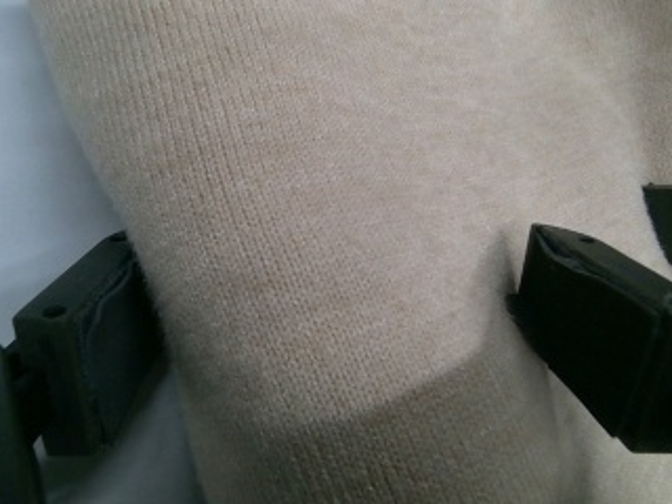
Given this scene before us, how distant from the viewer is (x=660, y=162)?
0.151m

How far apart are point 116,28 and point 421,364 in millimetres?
71

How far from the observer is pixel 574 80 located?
13.9 cm

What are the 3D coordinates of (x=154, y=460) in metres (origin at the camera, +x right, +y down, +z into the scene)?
(-0.036, 0.041, 0.088)

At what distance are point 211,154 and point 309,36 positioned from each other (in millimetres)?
33

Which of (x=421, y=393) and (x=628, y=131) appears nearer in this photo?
(x=421, y=393)

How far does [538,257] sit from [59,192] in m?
0.099

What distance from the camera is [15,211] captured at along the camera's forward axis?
90mm

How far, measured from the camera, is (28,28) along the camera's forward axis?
0.103 meters

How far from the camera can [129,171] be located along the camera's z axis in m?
0.068

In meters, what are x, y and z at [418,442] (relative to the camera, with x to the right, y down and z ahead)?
(0.012, 0.028, 0.067)

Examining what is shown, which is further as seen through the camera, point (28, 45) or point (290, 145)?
point (28, 45)

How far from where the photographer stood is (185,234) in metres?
0.066

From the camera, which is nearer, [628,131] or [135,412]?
[135,412]

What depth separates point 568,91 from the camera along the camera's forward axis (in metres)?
0.136

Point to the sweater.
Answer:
(324, 211)

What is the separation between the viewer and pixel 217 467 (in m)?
0.073
